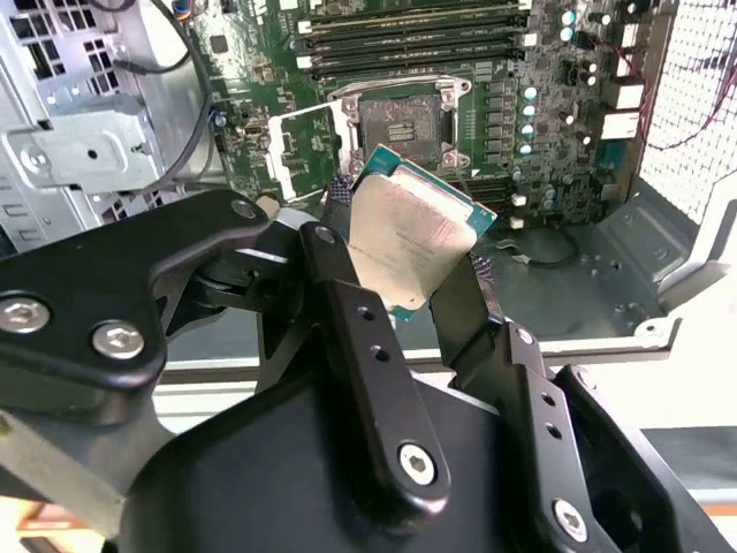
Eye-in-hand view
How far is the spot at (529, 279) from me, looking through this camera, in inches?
13.0 in or so.

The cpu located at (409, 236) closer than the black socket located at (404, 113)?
Yes.

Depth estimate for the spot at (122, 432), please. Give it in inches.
The spot at (122, 432) sits about 2.5 in away.

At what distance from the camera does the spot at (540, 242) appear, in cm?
I'd say 36.5 cm.

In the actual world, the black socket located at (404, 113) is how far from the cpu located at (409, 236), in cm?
I'd say 21.7 cm.

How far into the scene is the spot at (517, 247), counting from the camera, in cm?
36.4 cm or so.

